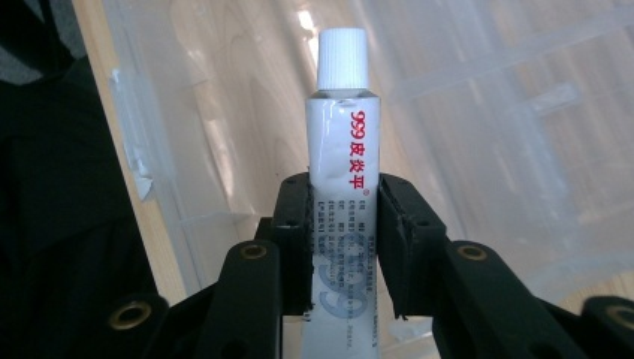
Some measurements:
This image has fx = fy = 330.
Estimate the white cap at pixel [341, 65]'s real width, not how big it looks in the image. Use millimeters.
14 mm
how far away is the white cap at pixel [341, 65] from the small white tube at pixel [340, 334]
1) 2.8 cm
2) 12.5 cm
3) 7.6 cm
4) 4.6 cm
3
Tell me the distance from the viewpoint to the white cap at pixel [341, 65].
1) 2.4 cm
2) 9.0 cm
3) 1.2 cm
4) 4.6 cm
2
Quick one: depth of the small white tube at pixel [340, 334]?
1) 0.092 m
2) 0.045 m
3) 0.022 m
1
